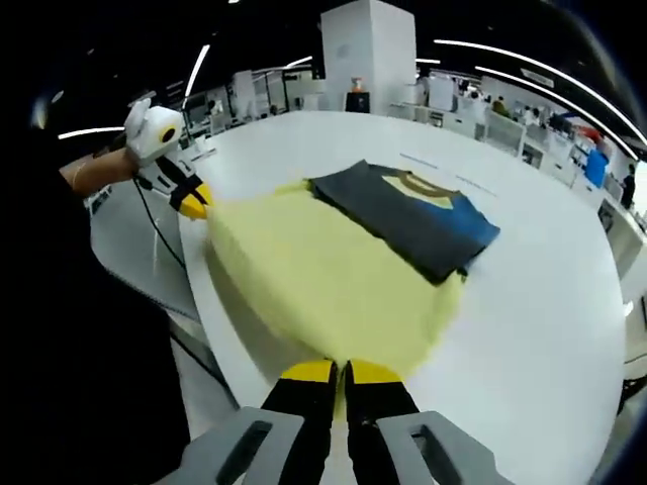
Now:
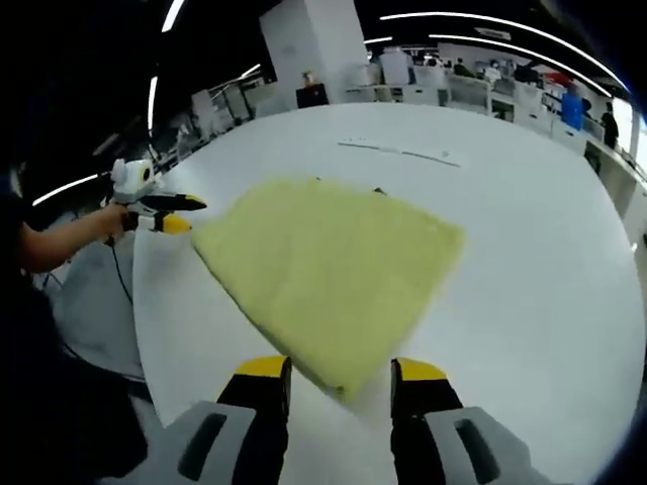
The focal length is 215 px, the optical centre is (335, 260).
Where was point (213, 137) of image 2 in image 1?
[249, 120]
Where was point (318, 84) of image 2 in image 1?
[365, 92]
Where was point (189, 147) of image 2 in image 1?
[223, 123]
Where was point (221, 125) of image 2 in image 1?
[257, 110]
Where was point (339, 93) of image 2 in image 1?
[382, 105]
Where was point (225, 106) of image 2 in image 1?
[265, 92]
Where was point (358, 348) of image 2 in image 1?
[444, 297]
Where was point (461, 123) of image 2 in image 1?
[498, 162]
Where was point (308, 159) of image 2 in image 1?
[376, 160]
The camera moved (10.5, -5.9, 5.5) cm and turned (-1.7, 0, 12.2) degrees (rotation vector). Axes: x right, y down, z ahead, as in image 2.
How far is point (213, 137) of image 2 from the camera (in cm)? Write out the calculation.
Same point in image 1: (249, 120)
Lens distortion: too large to triangulate
Estimated depth ≈ 431.4 cm
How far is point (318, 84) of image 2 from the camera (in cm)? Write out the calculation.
Same point in image 1: (365, 92)
Lens distortion: too large to triangulate
Estimated depth ≈ 201.0 cm
